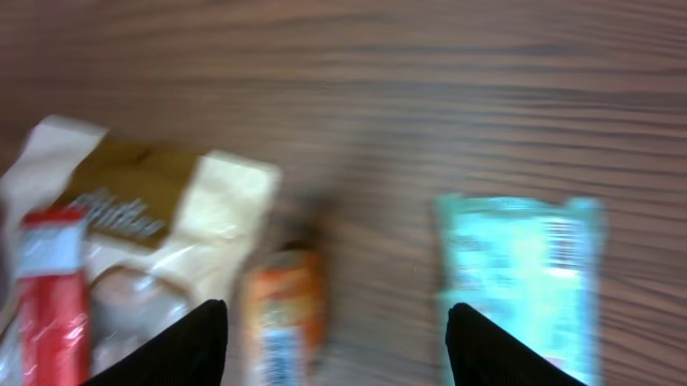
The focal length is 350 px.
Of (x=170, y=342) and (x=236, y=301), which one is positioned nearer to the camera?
(x=170, y=342)

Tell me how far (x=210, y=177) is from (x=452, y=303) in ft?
0.49

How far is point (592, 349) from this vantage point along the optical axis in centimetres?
19.0

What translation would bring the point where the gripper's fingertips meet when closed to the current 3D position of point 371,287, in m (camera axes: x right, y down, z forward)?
(0.018, 0.021, 0.106)

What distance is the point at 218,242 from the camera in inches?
7.51

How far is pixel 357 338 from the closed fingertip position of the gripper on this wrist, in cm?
11.8

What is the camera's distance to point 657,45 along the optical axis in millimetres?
189

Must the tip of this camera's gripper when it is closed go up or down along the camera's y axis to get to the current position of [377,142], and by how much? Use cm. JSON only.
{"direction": "up", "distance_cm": 6.4}

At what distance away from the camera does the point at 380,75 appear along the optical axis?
20.2 centimetres

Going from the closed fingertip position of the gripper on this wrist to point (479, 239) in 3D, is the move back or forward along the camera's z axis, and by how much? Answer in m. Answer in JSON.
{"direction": "forward", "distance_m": 0.081}

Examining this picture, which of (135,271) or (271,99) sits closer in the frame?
(135,271)

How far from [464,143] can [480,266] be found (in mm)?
69

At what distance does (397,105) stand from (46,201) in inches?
8.11

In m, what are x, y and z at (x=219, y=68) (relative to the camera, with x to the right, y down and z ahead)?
(-0.073, -0.075, 0.210)

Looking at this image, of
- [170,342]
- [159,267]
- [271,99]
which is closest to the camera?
[170,342]

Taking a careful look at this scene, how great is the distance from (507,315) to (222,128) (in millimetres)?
186

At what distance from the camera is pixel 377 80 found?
7.95 inches

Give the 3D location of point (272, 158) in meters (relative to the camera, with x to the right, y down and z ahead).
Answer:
(-0.041, -0.020, 0.207)

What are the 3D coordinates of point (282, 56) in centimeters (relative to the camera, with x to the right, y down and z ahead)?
(-3.4, -8.1, 20.7)

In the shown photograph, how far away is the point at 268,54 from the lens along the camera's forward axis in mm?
208

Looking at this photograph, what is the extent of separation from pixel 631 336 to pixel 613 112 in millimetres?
123

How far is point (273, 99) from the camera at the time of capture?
0.21m

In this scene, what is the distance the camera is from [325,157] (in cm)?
20.4

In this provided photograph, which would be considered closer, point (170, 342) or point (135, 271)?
point (170, 342)

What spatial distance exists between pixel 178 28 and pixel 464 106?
0.585 ft

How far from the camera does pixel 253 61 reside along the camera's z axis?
20.8 centimetres

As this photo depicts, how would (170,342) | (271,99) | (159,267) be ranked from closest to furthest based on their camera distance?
(170,342), (159,267), (271,99)
